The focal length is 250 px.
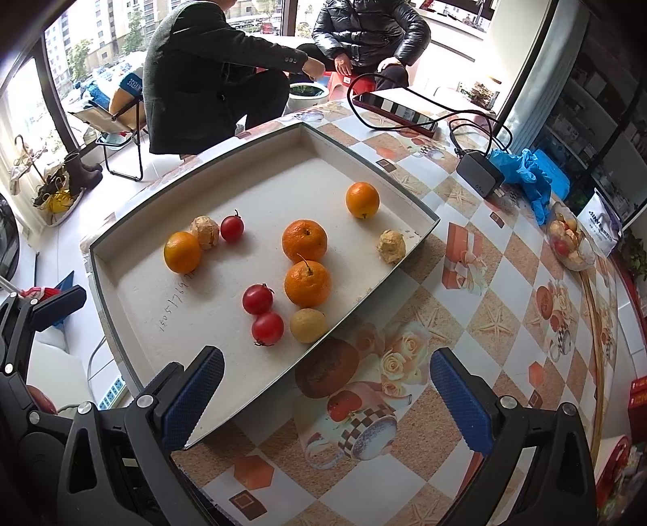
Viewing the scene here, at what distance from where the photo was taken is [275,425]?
15.8 cm

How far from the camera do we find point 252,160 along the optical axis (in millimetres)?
263

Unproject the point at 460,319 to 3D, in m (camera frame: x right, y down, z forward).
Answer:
(0.130, 0.042, 0.214)

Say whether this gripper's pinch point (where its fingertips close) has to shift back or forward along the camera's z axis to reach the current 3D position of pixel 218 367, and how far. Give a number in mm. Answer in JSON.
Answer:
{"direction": "back", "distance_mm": 29}

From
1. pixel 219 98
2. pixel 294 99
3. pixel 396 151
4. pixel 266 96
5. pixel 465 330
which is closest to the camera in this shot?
pixel 465 330

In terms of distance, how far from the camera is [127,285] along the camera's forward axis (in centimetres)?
18.5

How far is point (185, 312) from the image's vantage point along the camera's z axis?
18.4cm

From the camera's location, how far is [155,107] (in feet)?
1.68

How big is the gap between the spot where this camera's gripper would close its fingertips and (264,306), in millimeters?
72

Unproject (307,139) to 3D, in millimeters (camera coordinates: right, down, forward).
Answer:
(-23, -174, 283)

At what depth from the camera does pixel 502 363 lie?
0.20 m

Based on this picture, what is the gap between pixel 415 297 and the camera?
219mm

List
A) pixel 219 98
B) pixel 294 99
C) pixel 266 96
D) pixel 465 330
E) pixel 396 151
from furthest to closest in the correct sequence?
pixel 294 99, pixel 266 96, pixel 219 98, pixel 396 151, pixel 465 330

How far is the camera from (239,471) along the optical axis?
0.14m

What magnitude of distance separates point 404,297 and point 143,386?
22.7cm

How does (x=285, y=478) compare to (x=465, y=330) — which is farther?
(x=465, y=330)

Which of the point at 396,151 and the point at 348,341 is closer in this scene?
the point at 348,341

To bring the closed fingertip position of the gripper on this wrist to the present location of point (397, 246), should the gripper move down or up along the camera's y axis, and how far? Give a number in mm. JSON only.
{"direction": "up", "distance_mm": 63}

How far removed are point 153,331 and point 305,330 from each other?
13.3 centimetres

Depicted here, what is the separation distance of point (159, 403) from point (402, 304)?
0.20 metres

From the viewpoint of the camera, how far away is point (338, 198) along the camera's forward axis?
26.0cm

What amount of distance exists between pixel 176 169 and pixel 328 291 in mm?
253

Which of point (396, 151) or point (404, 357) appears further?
point (396, 151)

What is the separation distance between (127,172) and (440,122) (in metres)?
1.50

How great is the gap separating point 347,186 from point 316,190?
37 millimetres

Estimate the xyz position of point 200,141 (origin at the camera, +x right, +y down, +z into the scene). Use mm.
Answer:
(-431, -464, 688)

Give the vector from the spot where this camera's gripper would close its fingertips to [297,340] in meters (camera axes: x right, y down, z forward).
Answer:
(-0.023, 0.014, 0.059)
